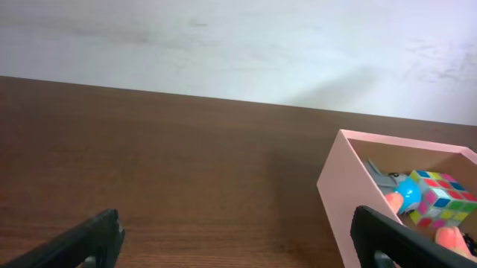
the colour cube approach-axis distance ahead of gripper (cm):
17.2
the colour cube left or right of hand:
right
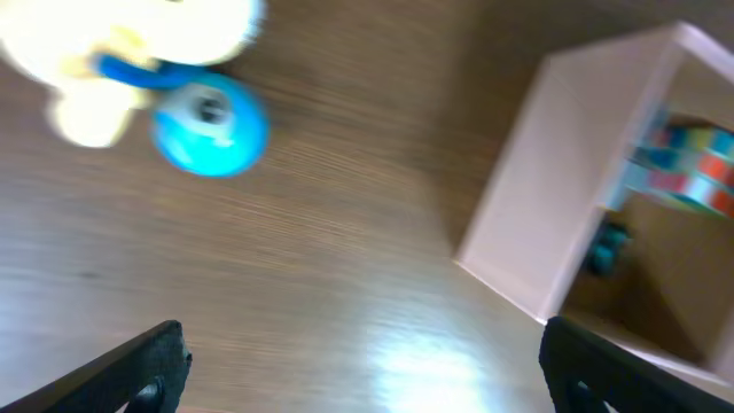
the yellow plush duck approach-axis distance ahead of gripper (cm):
11.7
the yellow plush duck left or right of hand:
left
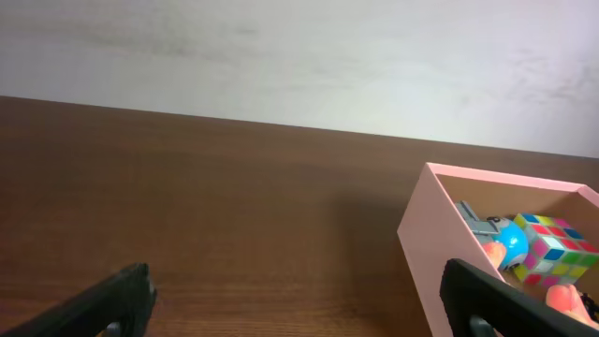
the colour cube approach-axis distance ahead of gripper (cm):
17.2
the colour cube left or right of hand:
right
